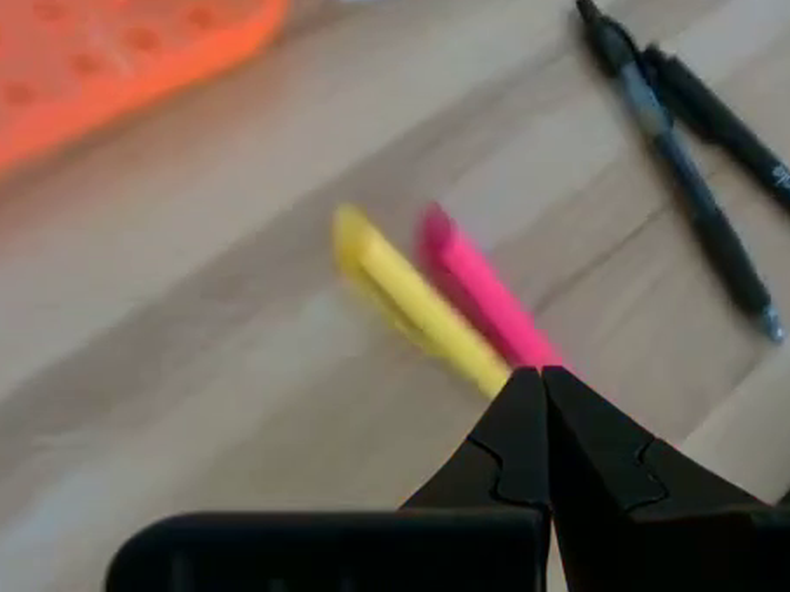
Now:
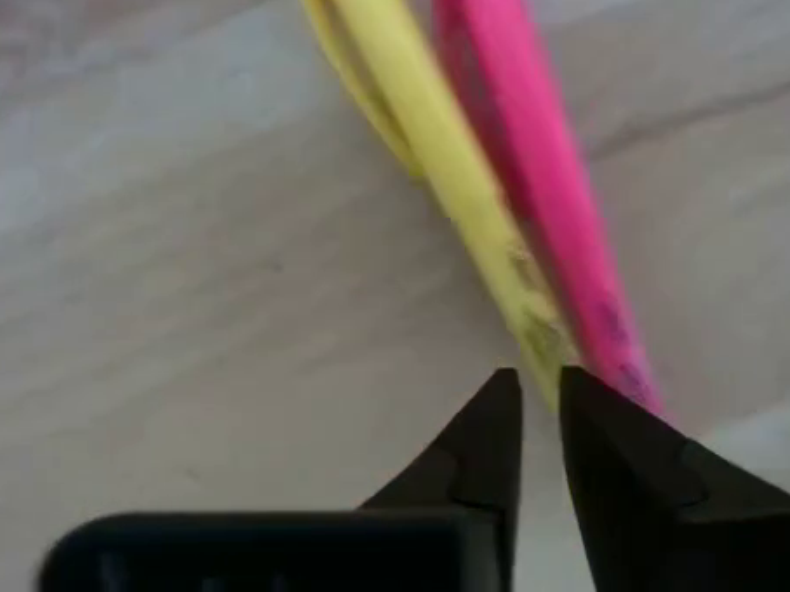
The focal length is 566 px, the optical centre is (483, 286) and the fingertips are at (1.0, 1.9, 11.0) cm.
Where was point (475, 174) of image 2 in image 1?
[471, 344]
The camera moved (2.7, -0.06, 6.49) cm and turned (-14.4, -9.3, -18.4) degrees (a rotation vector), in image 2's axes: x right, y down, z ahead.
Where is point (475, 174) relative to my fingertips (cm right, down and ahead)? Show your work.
Same point in image 1: (471, 344)
Lens distortion: small
Corrected for the turn = (471, 344) rotated by (14.4, 9.3, 18.4) degrees = (568, 211)
Parallax in x = 568 - 475 = 93 px
Pixels from centre = 568 - 483 = 85 px
Depth = (focal length * move right - pixels from centre * move ahead) / parallax = (566 * 2.7 - 85 * 6.49) / 93 = (1528.2 - 551.65) / 93 = 976.55 / 93 = 10.5 cm
Right of the camera = (x - centre x) * depth / focal length = (475 - 483) * 10.5 / 566 = -0.1 cm
Down from the camera = (y - centre y) * depth / focal length = (174 - 286) * 10.5 / 566 = -2.1 cm
From the fingertips = (right, down, depth) - fingertips = (-0.1, -2.1, 10.5) - (1.0, 1.9, 11.0) = (-1.1, -4.0, -0.5) cm
Between the fingers? no
